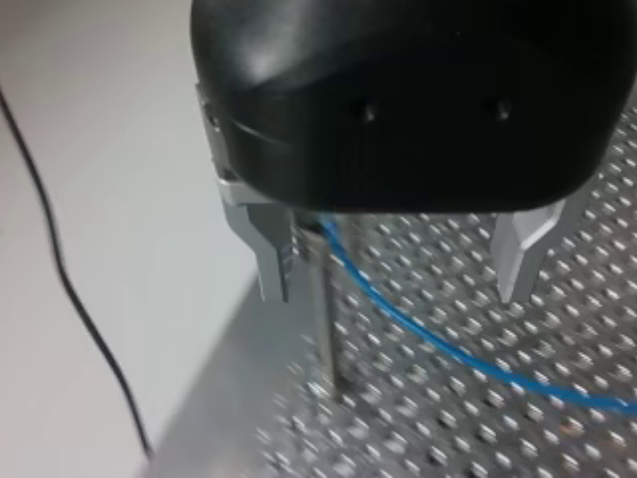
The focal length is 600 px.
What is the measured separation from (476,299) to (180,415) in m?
0.18

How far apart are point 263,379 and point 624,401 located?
0.621 feet

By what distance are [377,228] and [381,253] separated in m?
0.02

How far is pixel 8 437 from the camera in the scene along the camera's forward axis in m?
0.35

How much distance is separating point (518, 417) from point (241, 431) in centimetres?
14.2

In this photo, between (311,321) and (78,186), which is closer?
(311,321)

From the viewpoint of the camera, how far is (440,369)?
12.75 inches

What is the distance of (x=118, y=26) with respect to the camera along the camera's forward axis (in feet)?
2.01

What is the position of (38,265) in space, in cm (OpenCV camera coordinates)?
(-19.4, 1.9, 43.3)

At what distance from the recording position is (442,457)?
294 mm

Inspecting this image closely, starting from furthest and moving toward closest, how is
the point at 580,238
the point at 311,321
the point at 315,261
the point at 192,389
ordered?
the point at 580,238 → the point at 311,321 → the point at 192,389 → the point at 315,261

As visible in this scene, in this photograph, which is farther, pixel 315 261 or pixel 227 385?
pixel 227 385

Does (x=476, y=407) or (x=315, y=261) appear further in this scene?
(x=476, y=407)

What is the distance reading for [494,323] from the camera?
339mm

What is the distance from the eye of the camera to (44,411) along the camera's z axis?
356 mm

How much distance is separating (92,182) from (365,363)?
0.27 meters

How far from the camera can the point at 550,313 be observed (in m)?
0.34

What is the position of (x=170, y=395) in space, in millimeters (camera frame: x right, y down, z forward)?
(-84, 89, 347)

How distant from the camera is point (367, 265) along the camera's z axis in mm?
371

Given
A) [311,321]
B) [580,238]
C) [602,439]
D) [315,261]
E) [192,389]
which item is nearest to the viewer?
[315,261]

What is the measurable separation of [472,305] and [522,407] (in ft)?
0.21

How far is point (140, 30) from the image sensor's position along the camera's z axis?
610 millimetres

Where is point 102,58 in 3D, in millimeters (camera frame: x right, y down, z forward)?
(-200, -167, 580)
